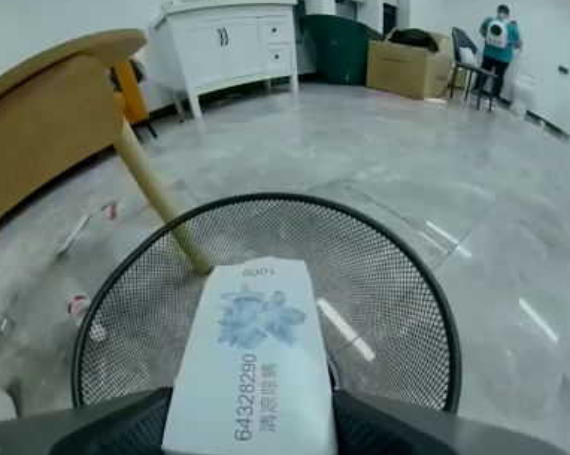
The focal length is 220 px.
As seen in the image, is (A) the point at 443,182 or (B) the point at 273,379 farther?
(A) the point at 443,182

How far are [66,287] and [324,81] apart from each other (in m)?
2.83

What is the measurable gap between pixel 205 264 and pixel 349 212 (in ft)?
1.21

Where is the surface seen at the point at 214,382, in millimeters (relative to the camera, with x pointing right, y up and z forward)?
(-27, -60, 71)

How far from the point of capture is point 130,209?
2.349 feet

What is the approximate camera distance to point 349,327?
1.204ft

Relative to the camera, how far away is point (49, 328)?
0.35 m

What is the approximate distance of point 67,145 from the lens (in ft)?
0.65

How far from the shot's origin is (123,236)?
0.60 meters

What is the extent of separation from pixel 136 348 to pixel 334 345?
0.38m

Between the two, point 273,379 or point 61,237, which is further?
point 61,237

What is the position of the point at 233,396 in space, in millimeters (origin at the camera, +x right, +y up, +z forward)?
(-18, -63, 68)

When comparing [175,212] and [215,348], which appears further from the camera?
[175,212]

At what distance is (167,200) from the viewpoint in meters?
0.37

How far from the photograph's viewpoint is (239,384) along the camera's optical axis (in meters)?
0.07

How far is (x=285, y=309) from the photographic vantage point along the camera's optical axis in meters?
0.10

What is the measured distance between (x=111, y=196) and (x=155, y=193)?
2.339 feet

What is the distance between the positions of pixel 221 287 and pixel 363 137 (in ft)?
3.60

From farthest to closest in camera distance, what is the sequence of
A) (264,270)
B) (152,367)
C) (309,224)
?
(309,224) > (152,367) > (264,270)

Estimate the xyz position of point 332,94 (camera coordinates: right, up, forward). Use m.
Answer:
(0.403, 1.112, 1.844)

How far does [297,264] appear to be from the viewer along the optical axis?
0.12m

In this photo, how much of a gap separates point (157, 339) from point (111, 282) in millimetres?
302

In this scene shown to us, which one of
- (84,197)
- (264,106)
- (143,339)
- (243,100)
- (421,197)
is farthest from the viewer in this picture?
(243,100)
